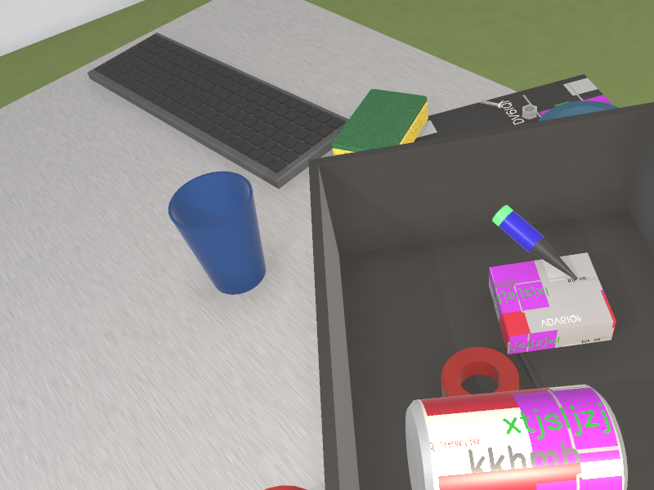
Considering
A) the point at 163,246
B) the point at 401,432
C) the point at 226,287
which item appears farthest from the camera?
the point at 163,246

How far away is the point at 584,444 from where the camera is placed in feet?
1.21

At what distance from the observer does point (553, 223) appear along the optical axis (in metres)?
0.67

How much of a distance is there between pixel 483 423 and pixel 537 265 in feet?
0.83

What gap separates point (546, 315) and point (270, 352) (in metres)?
0.24

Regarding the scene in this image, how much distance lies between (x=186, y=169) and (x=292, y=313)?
0.28 metres

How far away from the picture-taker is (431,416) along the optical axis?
1.253 ft

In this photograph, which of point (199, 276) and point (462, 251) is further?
point (199, 276)

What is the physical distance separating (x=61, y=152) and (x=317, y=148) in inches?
14.04

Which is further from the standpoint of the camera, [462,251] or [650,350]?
[462,251]

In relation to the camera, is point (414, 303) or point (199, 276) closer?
point (414, 303)

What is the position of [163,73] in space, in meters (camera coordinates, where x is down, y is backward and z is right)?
(-0.242, -0.972, -0.232)

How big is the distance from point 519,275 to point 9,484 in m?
0.46

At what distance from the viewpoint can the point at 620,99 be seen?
228.9 cm

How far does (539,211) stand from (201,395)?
1.174 feet

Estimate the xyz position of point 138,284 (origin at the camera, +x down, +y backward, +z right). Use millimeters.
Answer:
(41, -711, -195)

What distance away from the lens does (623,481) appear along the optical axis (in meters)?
0.37

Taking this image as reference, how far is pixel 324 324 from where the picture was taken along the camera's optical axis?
478 mm

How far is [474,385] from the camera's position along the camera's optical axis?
558mm

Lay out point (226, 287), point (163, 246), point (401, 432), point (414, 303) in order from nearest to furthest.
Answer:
point (401, 432) < point (414, 303) < point (226, 287) < point (163, 246)

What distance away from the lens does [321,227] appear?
54.7cm

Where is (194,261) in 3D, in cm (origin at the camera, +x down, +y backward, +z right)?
(1.8, -72.0, -13.9)

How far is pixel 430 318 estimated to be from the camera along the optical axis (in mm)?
612
